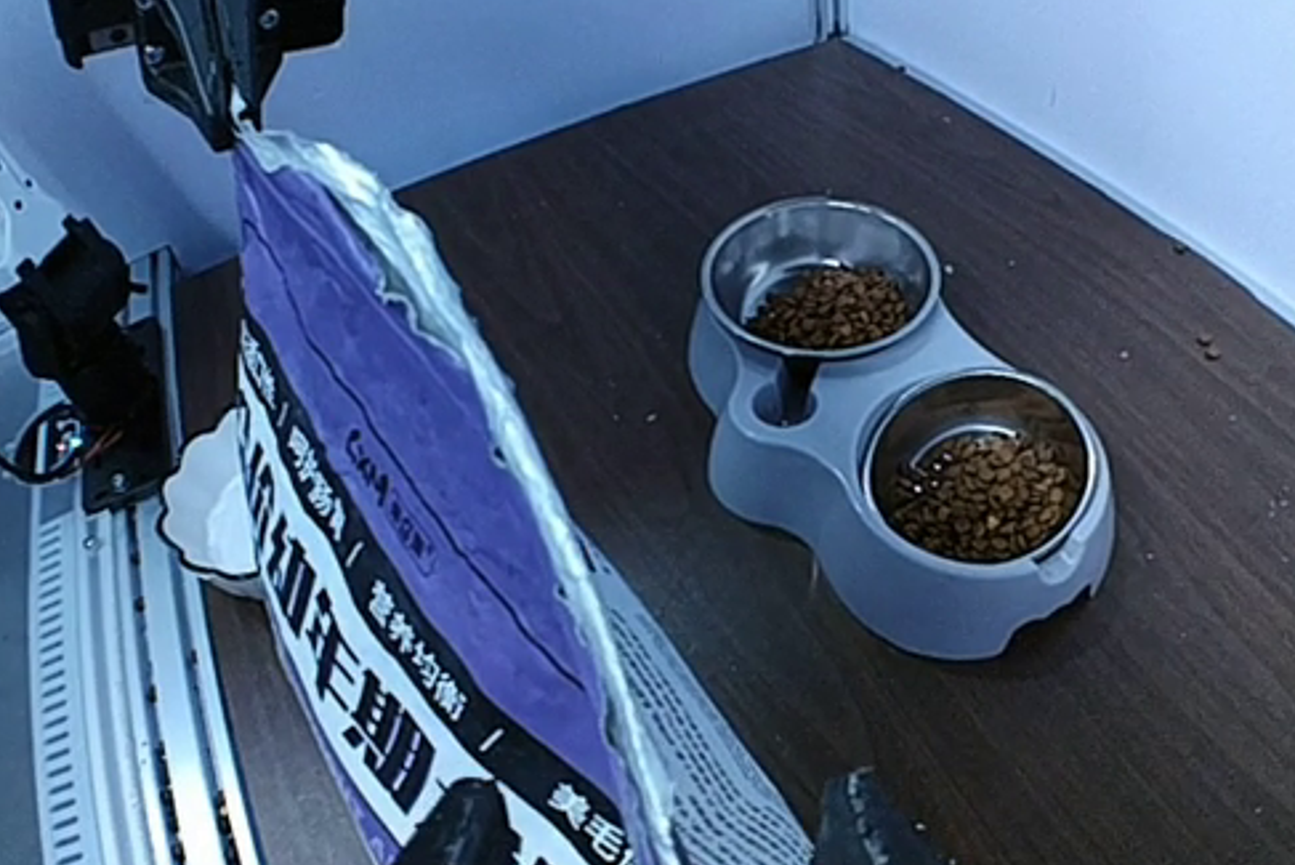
distance from camera to the grey double-bowl feeder at (820,427), in m? Leave out the unit. Answer: 0.448
Does a 0.23 m opening suffice to grasp the grey double-bowl feeder at (820,427) across its width? Answer: Yes.
